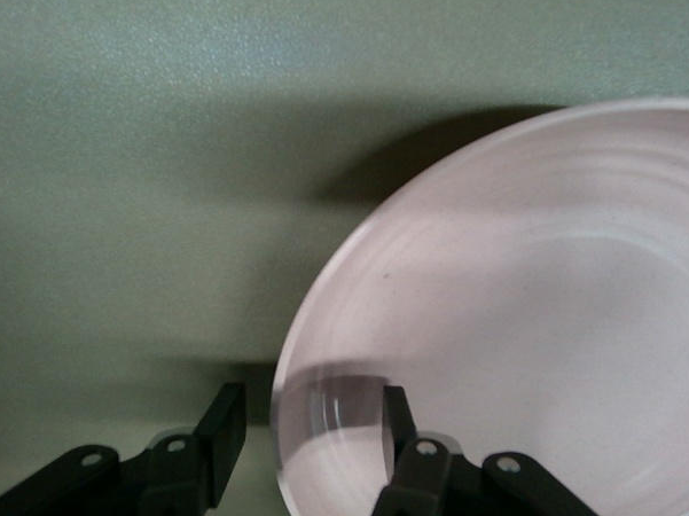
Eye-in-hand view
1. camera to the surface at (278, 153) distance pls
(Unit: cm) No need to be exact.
13cm
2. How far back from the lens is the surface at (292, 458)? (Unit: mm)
149mm
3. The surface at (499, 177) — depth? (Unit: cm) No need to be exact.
13cm
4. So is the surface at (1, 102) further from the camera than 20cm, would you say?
no
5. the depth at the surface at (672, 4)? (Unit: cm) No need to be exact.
12cm
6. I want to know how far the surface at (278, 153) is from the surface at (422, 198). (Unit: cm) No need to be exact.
5cm
